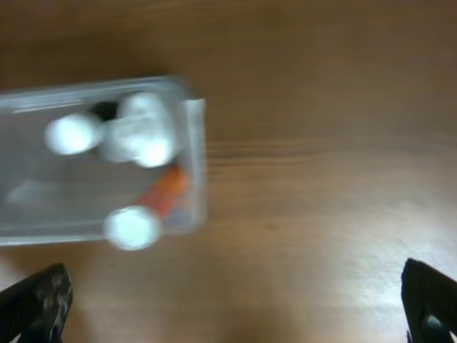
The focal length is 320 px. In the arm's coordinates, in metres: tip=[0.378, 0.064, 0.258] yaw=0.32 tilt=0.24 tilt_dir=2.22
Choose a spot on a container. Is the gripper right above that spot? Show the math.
Container: at (6, 194)
Spot straight below the gripper: (244, 148)
Gap right in the image ≈ -0.299 m
Gap up in the image ≈ -0.065 m
Image right, in the arm's axes = (cos(yaw), sin(yaw)) = (cos(0.32), sin(0.32)) = (0.949, 0.315)
Image up, in the arm's axes = (-sin(yaw), cos(yaw)) = (-0.315, 0.949)
Move = gap right × image right + gap up × image up = -0.299 × (0.949, 0.315) + (-0.065) × (-0.315, 0.949) = (-0.263, -0.156) m
Goal = tip + move = (0.378, 0.064) + (-0.263, -0.156) = (0.115, -0.092) m
Distance to move = √((-0.263)² + (-0.156)²) = 0.306 m
Lined up (within 0.02 m)? 0.306 ≥ 0.02, so no
